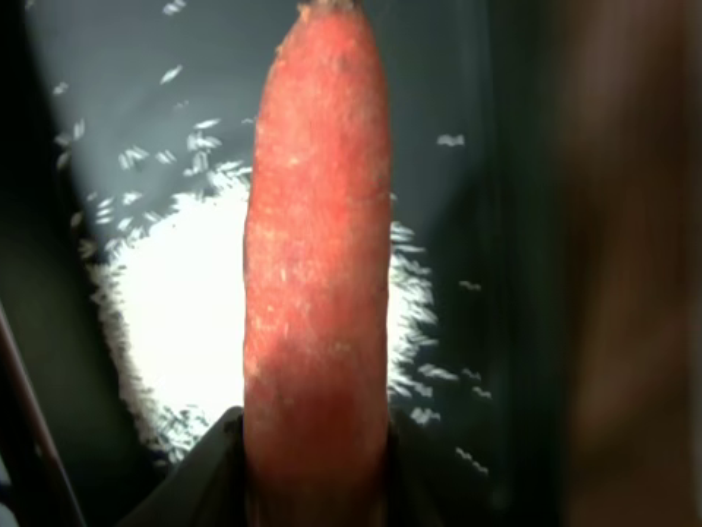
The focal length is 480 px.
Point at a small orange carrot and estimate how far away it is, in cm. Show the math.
Location: (318, 233)
Edge pixels: (244, 262), (387, 264)
Size in the image = √((387 − 244)² + (264 − 262)²) = 143 px
Real size ≈ 2.3 cm
Depth = focal length × real size ÷ size in the image = 480 × 2.3 ÷ 143 = 7.7 cm
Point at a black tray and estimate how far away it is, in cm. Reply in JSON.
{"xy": [57, 174], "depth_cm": 19.0}
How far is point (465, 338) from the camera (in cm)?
19.2
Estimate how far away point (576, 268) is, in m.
0.179
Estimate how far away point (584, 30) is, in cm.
15.5
